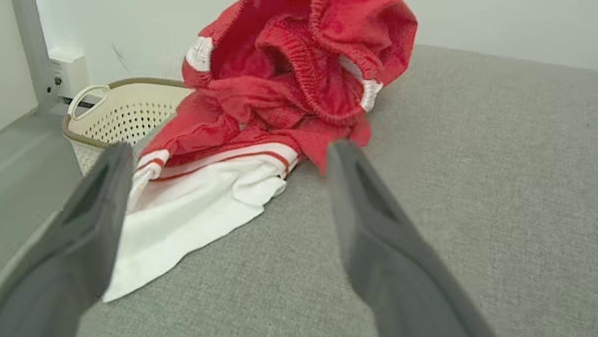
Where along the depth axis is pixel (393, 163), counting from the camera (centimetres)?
Roughly 31.6 cm from the viewpoint.
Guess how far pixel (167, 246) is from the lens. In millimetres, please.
256 mm or so.
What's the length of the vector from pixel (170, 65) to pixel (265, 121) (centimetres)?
Straight line: 59.3 cm.
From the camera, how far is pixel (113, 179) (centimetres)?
Its depth is about 8.8 cm.
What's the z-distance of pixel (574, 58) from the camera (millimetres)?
That's 634 mm.
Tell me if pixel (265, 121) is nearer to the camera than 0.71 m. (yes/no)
yes
